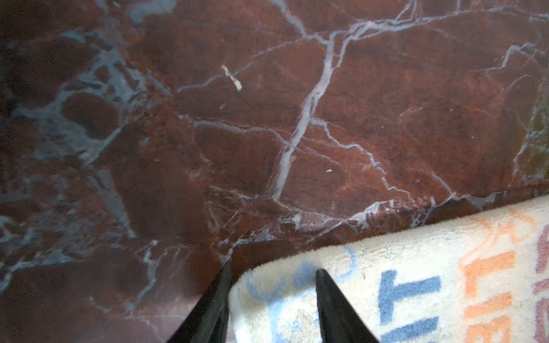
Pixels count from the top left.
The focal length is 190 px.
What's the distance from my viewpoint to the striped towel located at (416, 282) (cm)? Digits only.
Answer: 10.8
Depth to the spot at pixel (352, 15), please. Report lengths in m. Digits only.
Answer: 0.096
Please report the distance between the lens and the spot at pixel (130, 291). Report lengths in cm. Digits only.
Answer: 8.9
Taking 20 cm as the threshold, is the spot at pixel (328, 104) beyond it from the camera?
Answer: no
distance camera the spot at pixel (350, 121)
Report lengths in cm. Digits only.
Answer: 10.2
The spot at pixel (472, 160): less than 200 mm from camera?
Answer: yes
